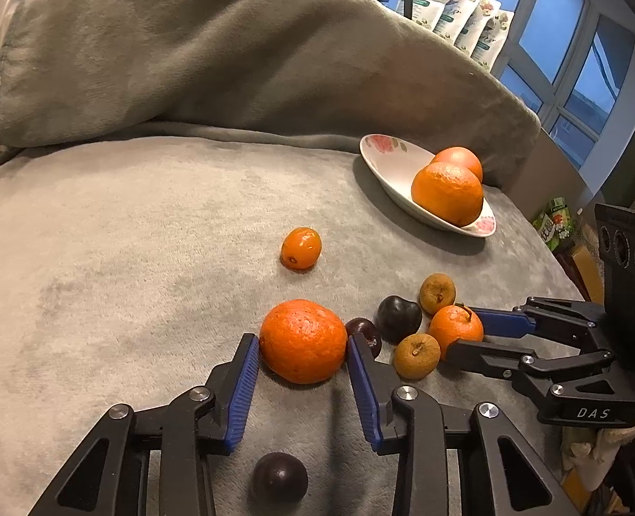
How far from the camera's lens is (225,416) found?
0.068m

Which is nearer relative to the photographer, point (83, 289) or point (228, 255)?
point (83, 289)

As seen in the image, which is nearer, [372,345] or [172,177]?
[372,345]

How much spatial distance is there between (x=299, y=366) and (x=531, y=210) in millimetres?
854

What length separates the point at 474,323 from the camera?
14.6 centimetres

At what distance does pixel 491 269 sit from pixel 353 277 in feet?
0.570

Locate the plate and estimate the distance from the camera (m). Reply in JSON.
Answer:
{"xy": [381, 159], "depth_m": 0.301}

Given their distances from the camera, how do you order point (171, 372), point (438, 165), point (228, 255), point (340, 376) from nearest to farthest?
point (171, 372) < point (340, 376) < point (228, 255) < point (438, 165)

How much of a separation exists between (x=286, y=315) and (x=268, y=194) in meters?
0.127

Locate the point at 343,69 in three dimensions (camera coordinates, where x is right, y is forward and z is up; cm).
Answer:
(2.9, 24.5, 19.9)

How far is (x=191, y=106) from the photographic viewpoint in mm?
235

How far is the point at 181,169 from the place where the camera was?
8.02 inches

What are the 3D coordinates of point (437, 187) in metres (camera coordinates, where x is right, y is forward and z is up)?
(0.104, 0.220, 0.061)

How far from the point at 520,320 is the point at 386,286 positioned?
0.333 ft

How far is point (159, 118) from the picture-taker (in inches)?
8.99

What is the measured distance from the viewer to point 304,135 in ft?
1.013

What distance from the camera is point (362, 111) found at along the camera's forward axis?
0.977 ft

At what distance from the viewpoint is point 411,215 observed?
25.5cm

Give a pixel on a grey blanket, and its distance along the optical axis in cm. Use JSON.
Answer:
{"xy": [128, 249], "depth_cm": 13.9}
